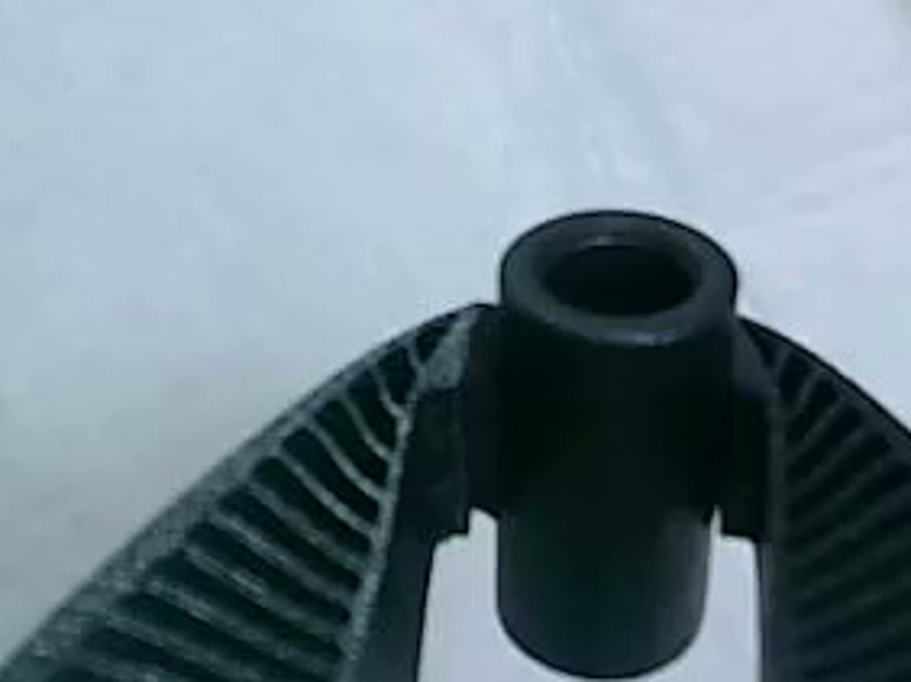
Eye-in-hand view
the smooth black cylindrical sleeve at (615, 479) overall length: 4.3 centimeters
the smooth black cylindrical sleeve at (615, 479) distance from viewpoint: 12.3 centimeters
the smooth black cylindrical sleeve at (615, 479) breadth: 2.0 centimeters
